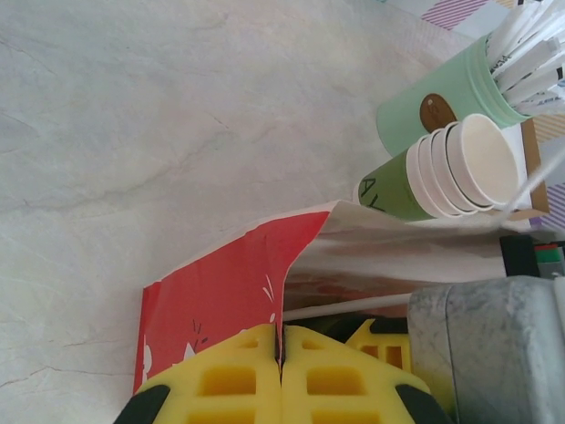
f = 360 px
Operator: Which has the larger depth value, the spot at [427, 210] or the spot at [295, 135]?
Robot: The spot at [295, 135]
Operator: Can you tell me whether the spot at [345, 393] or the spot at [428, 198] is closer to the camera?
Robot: The spot at [345, 393]
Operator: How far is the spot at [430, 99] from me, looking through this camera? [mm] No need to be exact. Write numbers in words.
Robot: Four hundred twenty-five millimetres
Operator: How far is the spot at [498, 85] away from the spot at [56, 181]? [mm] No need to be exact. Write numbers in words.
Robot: Four hundred twenty-eight millimetres
